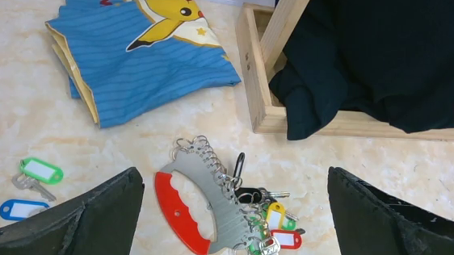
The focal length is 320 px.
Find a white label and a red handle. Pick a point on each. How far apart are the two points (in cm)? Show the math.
White label: pixel (34, 167), depth ~ 35.8 cm
Red handle: pixel (176, 213), depth ~ 38.0 cm
Gap across the image ~ 16.9 cm
Depth gap = 38.0 - 35.8 = 2.2 cm
Straight-line distance = sqrt(gap across the image**2 + depth gap**2) = sqrt(16.9**2 + 2.2**2) = 17.0 cm
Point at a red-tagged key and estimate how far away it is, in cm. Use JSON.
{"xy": [289, 239], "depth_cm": 39.6}
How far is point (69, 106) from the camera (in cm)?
41.4
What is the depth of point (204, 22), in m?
0.53
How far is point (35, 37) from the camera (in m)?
0.46
